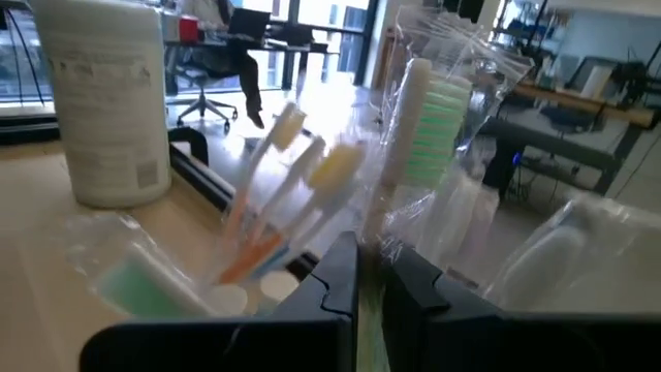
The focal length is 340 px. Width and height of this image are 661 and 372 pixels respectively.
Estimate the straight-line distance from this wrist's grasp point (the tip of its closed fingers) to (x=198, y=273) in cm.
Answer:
25.6

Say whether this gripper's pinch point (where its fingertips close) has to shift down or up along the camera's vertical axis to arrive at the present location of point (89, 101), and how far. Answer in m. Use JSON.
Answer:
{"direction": "up", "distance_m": 0.100}

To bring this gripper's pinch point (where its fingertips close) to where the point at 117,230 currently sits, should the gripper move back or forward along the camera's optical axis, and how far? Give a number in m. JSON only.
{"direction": "forward", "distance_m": 0.240}

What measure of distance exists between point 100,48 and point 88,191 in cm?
15.8

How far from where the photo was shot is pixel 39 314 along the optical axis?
0.252m

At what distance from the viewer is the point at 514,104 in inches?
118.01

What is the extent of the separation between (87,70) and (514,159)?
8.795 ft

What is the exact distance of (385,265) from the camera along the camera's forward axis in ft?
0.274

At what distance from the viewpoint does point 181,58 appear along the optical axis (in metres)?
2.659

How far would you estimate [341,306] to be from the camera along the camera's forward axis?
2.39 inches

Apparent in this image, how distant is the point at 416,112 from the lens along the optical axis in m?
0.095

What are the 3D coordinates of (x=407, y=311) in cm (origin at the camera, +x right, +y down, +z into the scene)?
(1.4, 2.5, 6.7)

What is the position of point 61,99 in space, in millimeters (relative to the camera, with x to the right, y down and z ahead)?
(-271, -84, 325)

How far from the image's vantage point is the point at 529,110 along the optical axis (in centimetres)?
303.3

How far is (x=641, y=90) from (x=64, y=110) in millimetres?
3094

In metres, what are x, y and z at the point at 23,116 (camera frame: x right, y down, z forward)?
(-0.487, -0.107, 0.514)

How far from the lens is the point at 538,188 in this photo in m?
2.832

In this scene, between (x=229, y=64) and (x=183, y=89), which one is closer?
(x=229, y=64)

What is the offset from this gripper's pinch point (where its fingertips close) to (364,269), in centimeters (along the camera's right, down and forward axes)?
(-0.3, 0.5, -1.7)

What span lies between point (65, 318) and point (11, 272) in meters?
0.081

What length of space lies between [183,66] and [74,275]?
2808mm

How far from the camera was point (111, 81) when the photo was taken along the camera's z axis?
12.68 inches

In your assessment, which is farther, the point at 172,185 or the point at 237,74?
the point at 237,74

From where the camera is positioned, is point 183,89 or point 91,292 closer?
point 91,292

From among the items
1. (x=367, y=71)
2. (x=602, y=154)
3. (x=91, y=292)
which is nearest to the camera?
(x=91, y=292)

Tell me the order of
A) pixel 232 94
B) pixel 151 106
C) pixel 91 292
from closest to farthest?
pixel 91 292 < pixel 151 106 < pixel 232 94

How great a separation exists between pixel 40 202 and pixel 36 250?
92 mm
